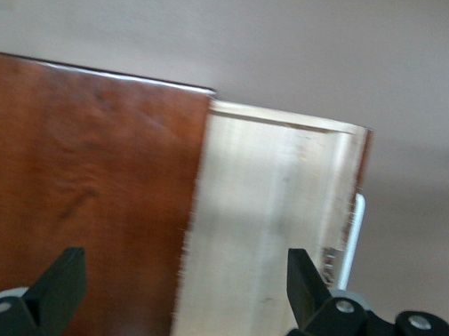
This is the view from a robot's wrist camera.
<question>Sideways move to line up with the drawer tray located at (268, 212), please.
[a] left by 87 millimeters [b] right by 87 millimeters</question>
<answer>b</answer>
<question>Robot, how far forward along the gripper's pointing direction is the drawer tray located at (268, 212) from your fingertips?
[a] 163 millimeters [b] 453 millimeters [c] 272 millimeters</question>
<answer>c</answer>
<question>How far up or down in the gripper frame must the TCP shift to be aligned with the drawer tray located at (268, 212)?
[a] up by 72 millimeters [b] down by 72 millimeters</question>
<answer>b</answer>
